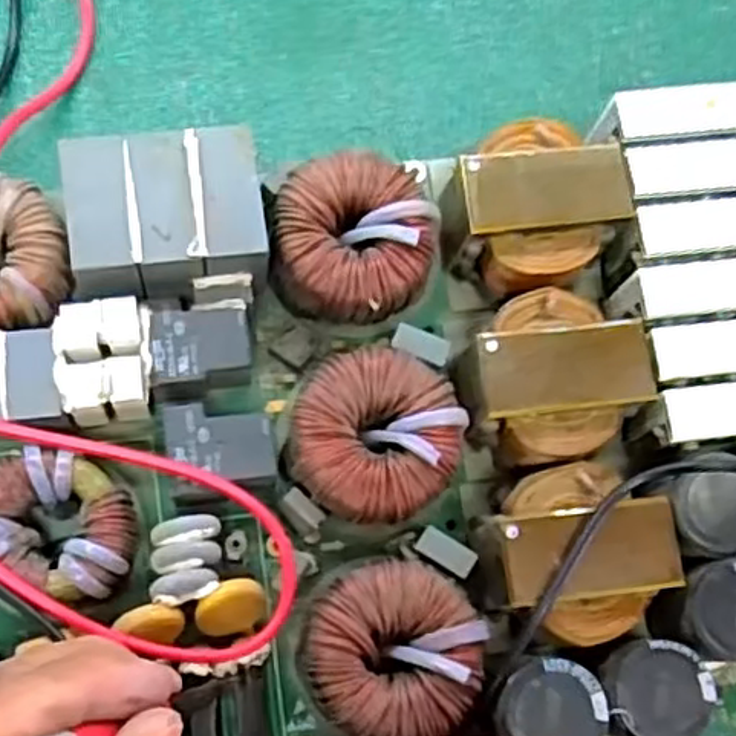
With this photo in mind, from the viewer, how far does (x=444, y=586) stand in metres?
0.259

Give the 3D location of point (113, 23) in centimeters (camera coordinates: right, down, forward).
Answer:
(-8.8, -11.5, 33.0)

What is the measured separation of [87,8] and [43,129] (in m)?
0.044

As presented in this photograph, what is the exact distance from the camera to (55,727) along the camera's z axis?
175 millimetres

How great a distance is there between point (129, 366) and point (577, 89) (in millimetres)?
189

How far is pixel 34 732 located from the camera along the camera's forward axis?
0.170 meters

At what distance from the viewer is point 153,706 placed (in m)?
0.193

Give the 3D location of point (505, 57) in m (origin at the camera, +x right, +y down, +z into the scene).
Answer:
(0.047, -0.106, 0.347)

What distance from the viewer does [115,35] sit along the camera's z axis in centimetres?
32.9

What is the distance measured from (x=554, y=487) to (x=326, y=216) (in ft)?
0.344

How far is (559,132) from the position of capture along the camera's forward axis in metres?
0.303

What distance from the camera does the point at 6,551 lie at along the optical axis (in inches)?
9.65

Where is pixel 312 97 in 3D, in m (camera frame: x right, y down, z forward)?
(-0.020, -0.090, 0.333)

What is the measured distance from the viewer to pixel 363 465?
10.44 inches

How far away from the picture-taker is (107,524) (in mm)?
253
